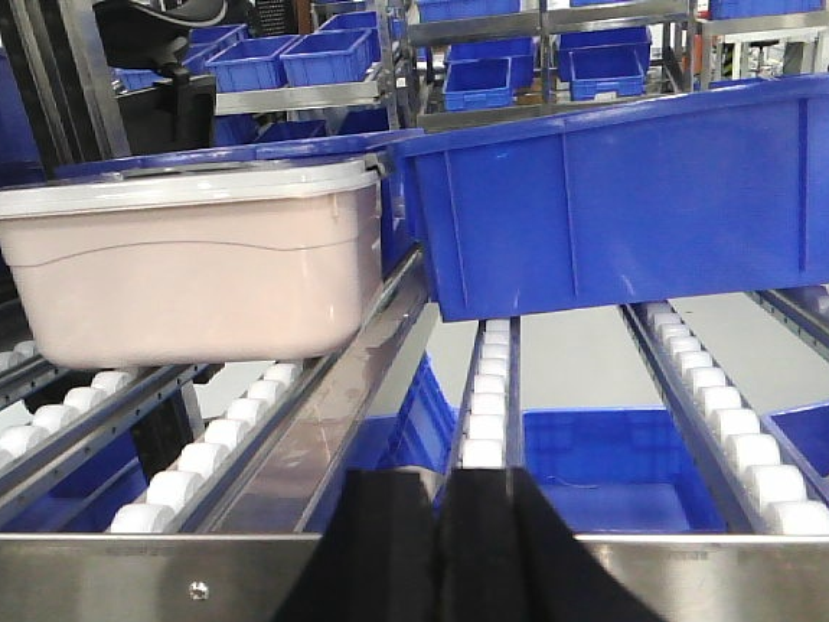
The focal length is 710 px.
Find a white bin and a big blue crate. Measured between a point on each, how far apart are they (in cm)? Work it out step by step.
White bin: at (199, 260), depth ≈ 54.0 cm
Big blue crate: at (659, 189), depth ≈ 60.1 cm
Difference in the image plane ≈ 37.0 cm
Depth difference = 60.1 - 54.0 = 6.1 cm
Distance = √(difference in the image plane² + depth difference²) = √(37.0² + 6.1²) = 37.5 cm
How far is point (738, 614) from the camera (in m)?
0.268
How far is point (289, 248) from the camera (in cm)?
53.3
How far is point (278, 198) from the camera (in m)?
0.508
